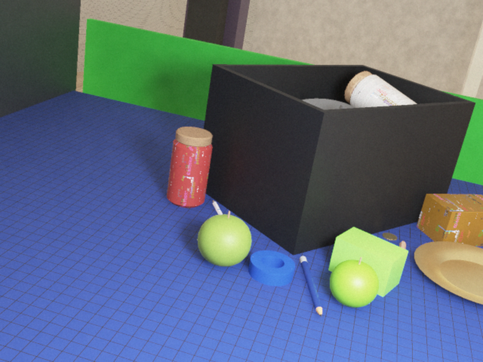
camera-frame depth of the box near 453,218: 96.2 centimetres.
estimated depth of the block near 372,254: 80.1 centimetres.
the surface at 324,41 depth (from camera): 500.4 centimetres.
